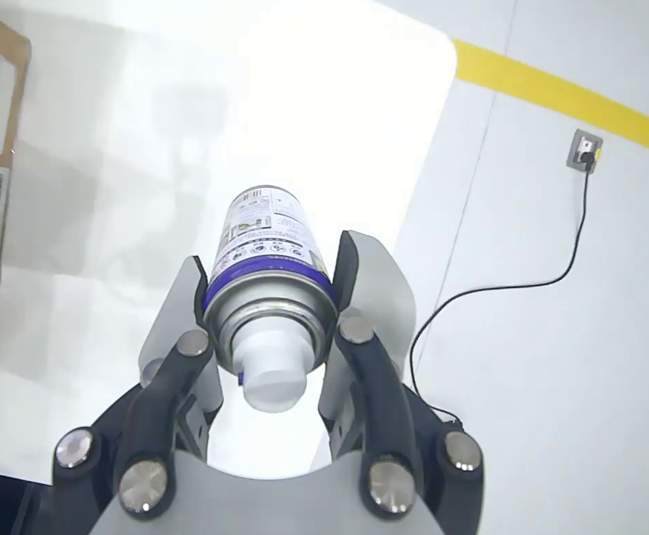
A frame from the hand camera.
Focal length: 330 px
Input: Identify the one closer to the camera: point (327, 311) or point (34, 325).
Output: Point (327, 311)
Input: Distance from camera: which is greater, point (78, 437) or point (645, 207)?
Output: Point (645, 207)
Input: depth of point (129, 15)
Output: 240 millimetres
Input: What's the distance from my viewpoint to point (537, 283)?
Output: 1169 millimetres
Input: Where along the depth axis is point (611, 307), counting from the camera?
Output: 1279 millimetres
Input: What distance separates point (78, 437) from point (129, 15)?
Output: 323 millimetres
